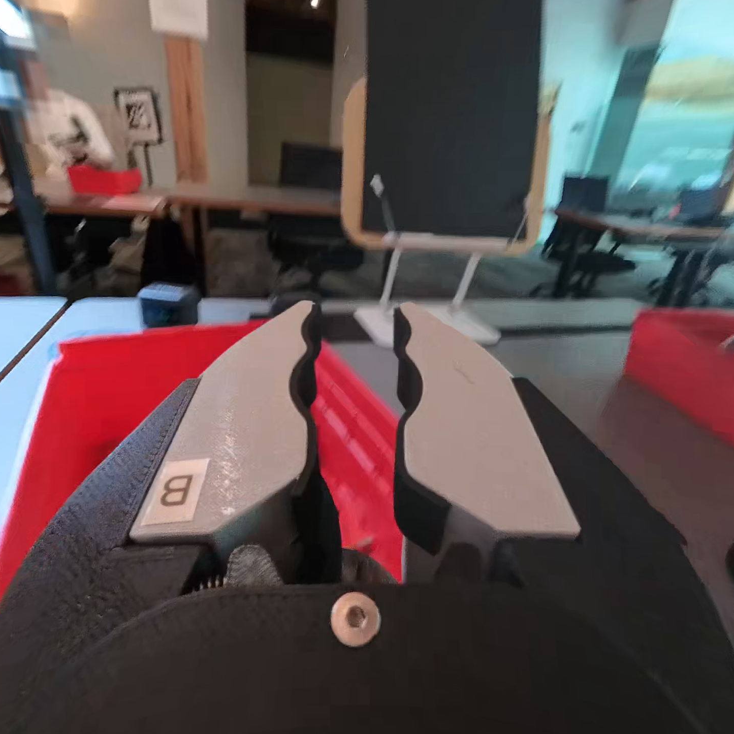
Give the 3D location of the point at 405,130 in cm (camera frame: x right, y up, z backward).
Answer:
(5.5, 34.5, -57.0)

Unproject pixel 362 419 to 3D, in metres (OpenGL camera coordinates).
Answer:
(-0.004, -0.040, -0.328)

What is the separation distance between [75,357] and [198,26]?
102.24 inches

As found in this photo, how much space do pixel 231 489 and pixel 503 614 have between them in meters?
0.05

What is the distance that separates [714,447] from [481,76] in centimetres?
58.3

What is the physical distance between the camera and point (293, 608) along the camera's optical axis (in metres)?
0.05

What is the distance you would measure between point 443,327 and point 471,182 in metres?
0.58

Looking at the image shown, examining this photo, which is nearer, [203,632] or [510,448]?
[203,632]

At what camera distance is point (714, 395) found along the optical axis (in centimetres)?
50.6

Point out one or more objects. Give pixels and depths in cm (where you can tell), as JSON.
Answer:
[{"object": "white stand", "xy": [476, 326]}, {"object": "red bin", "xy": [109, 404], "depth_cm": 38.2}]

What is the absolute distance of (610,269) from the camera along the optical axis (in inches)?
114.68

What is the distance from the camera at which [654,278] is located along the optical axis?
4.30 m

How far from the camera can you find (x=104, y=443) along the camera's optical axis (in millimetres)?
383

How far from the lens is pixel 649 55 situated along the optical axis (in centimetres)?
448.2

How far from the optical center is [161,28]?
2031 mm

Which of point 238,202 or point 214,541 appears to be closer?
point 214,541

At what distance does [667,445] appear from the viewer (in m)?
0.48
